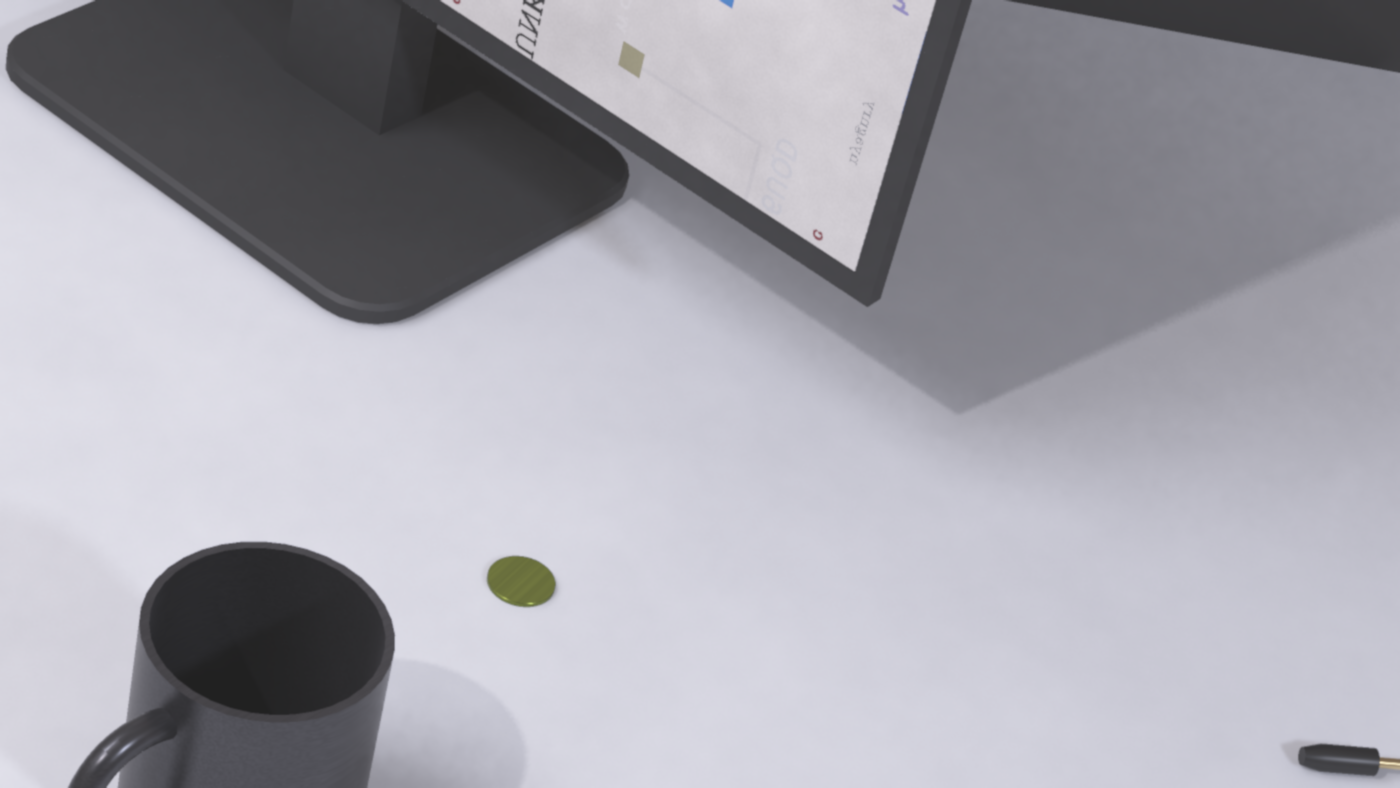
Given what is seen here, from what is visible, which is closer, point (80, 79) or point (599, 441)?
point (599, 441)

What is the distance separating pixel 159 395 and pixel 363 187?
0.483 feet

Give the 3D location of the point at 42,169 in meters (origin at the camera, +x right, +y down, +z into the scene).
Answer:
(-0.257, -0.088, 1.237)

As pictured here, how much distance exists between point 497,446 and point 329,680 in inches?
7.27

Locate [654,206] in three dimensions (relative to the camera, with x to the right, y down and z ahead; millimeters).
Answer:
(-19, -77, 1302)

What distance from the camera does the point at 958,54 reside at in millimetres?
1440

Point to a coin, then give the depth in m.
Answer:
(521,581), 1.111 m

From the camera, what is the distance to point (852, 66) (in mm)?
1096

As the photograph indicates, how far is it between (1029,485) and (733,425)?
0.12m

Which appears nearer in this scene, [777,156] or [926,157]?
[777,156]

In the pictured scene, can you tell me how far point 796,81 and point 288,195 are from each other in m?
0.23

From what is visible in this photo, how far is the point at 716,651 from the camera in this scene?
1107mm

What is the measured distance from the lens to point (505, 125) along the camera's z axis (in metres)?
1.31

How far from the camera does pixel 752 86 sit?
1.13 metres

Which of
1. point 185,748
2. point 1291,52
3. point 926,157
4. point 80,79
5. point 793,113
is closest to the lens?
point 185,748

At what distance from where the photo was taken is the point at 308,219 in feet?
4.04

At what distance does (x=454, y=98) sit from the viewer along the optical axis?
4.311 ft

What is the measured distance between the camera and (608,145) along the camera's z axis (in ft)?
4.30
